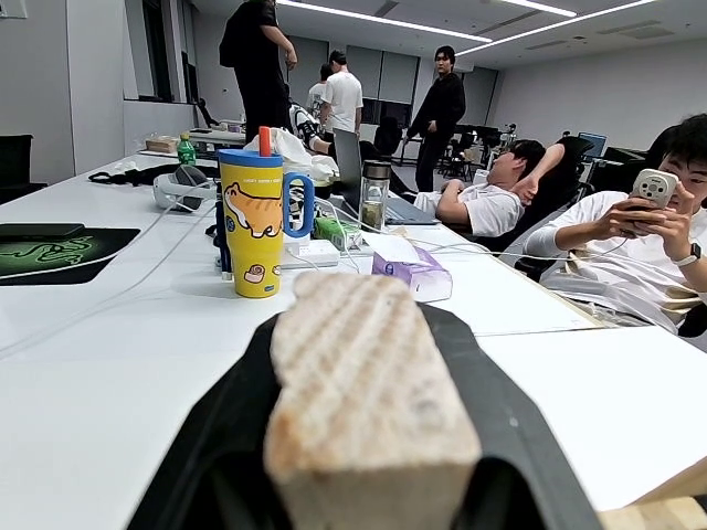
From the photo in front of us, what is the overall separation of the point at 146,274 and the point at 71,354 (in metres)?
0.22

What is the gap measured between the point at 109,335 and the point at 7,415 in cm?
13.1

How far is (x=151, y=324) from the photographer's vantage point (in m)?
0.44

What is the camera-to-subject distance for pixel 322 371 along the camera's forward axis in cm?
6.5

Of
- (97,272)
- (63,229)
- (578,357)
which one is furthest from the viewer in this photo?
(63,229)

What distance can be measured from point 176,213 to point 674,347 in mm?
1065

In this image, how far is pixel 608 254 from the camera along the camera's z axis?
1025mm

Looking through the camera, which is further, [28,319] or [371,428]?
[28,319]

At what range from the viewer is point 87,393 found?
1.057 feet

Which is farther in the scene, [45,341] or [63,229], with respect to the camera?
[63,229]

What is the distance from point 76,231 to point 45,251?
0.09m

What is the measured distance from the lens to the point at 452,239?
0.91 m

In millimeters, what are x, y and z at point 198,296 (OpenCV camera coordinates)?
(-250, 12, 513)

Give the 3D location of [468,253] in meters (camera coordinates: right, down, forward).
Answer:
(0.264, -0.087, 0.815)

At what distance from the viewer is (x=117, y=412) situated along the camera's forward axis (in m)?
0.30

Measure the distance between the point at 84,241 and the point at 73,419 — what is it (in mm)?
505

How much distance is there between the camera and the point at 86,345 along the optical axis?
38.6 cm

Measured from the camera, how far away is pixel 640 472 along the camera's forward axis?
299 millimetres

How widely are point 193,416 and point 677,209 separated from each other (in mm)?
1100

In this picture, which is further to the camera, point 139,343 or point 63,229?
point 63,229

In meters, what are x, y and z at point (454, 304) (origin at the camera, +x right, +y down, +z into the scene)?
(0.160, 0.026, 0.569)

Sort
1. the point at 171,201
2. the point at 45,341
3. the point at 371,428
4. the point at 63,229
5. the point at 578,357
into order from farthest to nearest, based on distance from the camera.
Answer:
the point at 171,201, the point at 63,229, the point at 578,357, the point at 45,341, the point at 371,428

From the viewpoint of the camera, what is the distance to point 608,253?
1.03 metres
